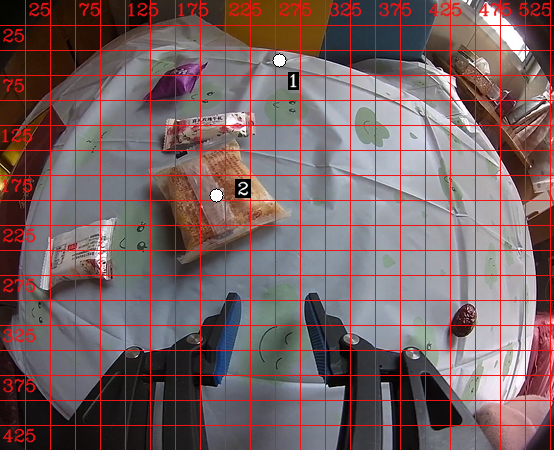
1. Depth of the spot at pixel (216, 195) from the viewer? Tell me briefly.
The range from the camera to the spot at pixel (216, 195) is 128 mm.
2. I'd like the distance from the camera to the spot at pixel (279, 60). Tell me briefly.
The estimated depth of the spot at pixel (279, 60) from the camera is 219 mm.
